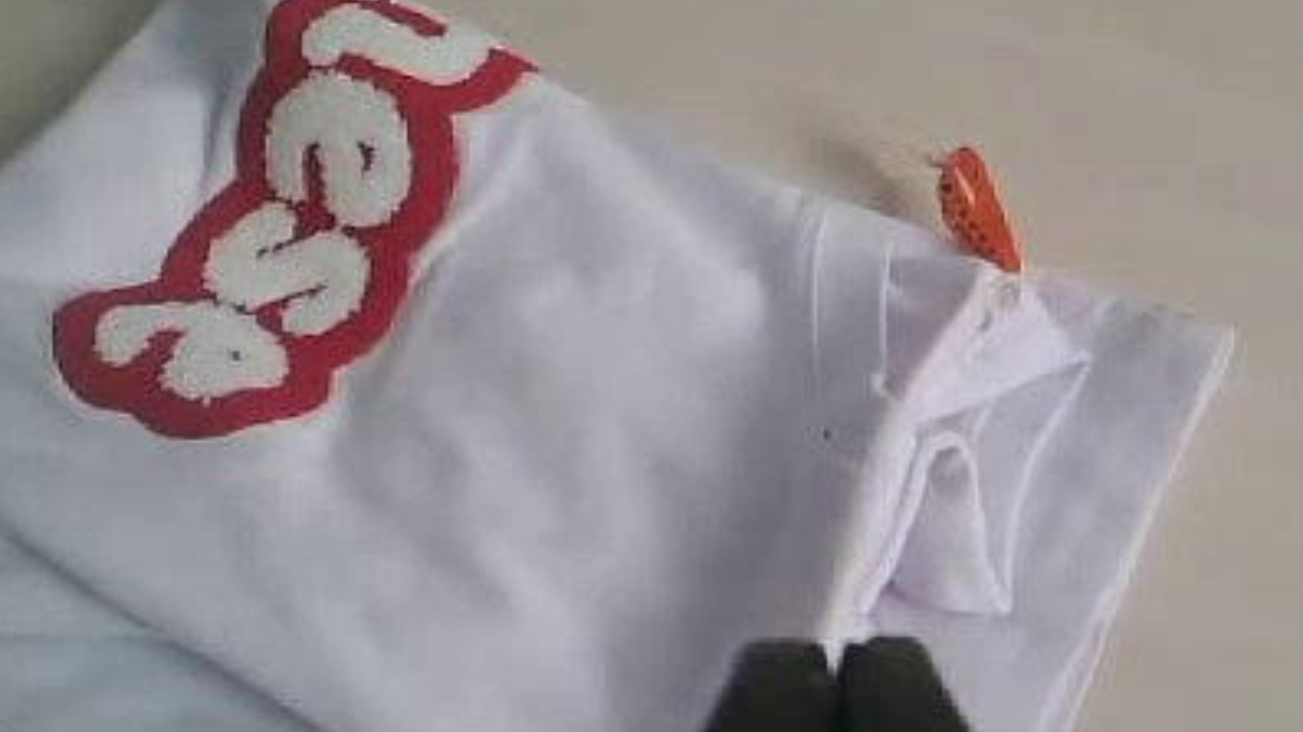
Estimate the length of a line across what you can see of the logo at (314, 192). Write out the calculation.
True size ≈ 13.0 cm
Edge pixels: (149, 426), (435, 21)
Size in pixels = √((435 - 149)² + (426 - 21)²) = 496 px
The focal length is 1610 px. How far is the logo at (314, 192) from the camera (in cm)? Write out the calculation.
Depth = focal length × true size / size in pixels = 1610 × 13.0 / 496 = 42.2 cm
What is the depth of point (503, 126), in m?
0.424
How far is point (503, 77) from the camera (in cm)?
43.4
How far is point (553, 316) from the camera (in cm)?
40.1
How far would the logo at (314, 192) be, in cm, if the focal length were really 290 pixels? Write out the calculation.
Depth = focal length × true size / size in pixels = 290 × 13.0 / 496 = 7.6 cm
